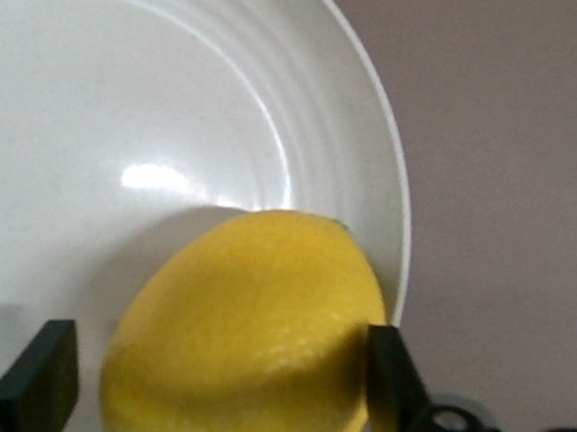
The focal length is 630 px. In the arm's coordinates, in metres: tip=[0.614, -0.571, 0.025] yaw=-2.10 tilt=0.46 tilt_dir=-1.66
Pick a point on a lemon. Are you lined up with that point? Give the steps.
Lemon: pixel (233, 368)
Where the gripper would land: (219, 365)
Gap right in the image ≈ -0.006 m (measured in the arm's xy plane; from this camera angle, the point appears right of the landing spot)
Gap up in the image ≈ 0.006 m
Image right, in the arm's axes = (cos(yaw), sin(yaw)) = (cos(-2.10), sin(-2.10)) = (-0.505, -0.863)
Image up, in the arm's axes = (-sin(yaw), cos(yaw)) = (0.863, -0.505)
Move = gap right · image right + gap up · image up = -0.006 · (-0.505, -0.863) + 0.006 · (0.863, -0.505) = (0.008, 0.002) m
New position = tip + move = (0.614, -0.571) + (0.008, 0.002) = (0.622, -0.569) m
Length of the move = √(0.008² + 0.002²) = 0.008 m
Lined up (within 0.02 m)? 0.008 < 0.02, so yes
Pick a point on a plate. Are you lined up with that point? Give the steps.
Plate: pixel (26, 68)
Where the gripper would land: (219, 365)
Gap right in the image ≈ -0.048 m
Gap up in the image ≈ 0.082 m
Image right, in the arm's axes = (cos(yaw), sin(yaw)) = (cos(-2.10), sin(-2.10)) = (-0.505, -0.863)
Image up, in the arm's axes = (-sin(yaw), cos(yaw)) = (0.863, -0.505)
Move = gap right · image right + gap up · image up = -0.048 · (-0.505, -0.863) + 0.082 · (0.863, -0.505) = (0.095, 0.000) m
New position = tip + move = (0.614, -0.571) + (0.095, 0.000) = (0.709, -0.571) m
Length of the move = √(0.095² + 0.000²) = 0.095 m
Lined up (within 0.02 m)? 0.095 ≥ 0.02, so no
